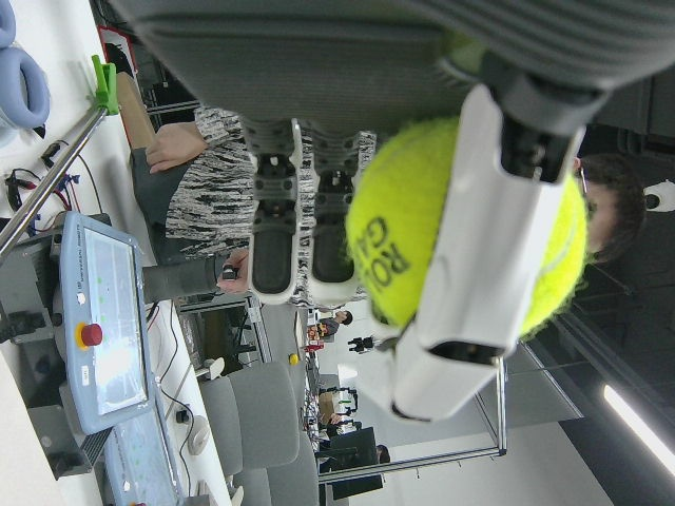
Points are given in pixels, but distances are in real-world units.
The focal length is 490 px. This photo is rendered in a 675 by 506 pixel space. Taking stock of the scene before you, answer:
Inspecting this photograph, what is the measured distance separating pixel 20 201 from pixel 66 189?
144 mm

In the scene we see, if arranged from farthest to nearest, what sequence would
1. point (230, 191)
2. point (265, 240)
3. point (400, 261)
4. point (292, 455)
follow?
point (292, 455) > point (230, 191) > point (265, 240) > point (400, 261)

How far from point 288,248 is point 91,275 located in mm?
620

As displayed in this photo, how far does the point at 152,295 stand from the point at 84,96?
43.9 cm

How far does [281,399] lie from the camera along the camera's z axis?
2.161 metres

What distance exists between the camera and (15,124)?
687 millimetres

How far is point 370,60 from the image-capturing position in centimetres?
8.4

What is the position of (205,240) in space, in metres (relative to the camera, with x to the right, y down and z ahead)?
(-0.293, -0.022, 1.065)

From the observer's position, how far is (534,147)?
0.076 meters

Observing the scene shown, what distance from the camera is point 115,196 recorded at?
3.535 ft

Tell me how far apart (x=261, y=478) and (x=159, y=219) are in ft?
5.396

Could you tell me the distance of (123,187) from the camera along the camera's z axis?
1.129 meters

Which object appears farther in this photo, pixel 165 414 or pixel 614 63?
pixel 165 414

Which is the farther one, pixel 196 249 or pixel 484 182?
pixel 196 249

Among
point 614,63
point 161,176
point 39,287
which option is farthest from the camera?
point 161,176

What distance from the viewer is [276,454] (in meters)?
2.102

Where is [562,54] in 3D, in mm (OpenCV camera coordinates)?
(29, -25, 63)

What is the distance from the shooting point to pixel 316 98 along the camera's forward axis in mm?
97

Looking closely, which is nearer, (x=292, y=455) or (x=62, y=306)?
(x=62, y=306)

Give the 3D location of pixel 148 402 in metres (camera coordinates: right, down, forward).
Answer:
(-0.320, 0.253, 0.816)

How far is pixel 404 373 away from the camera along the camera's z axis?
10.1 cm

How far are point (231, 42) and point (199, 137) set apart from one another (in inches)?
43.64

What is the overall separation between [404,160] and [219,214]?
97.9cm
